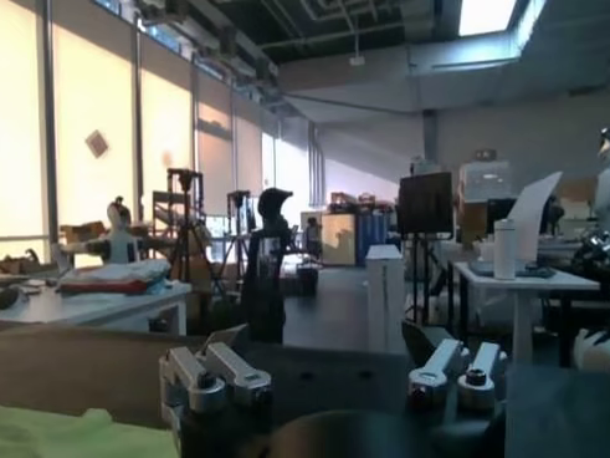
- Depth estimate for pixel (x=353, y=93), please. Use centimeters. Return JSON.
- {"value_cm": 725.6}
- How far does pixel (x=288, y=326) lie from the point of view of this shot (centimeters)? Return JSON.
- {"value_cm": 387.2}
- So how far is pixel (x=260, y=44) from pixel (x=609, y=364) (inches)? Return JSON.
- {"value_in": 241.9}
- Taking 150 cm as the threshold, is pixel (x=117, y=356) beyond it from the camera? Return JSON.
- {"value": false}
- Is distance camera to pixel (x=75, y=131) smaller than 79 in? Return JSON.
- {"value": false}
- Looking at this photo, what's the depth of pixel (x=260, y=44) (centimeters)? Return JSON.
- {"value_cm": 653.7}
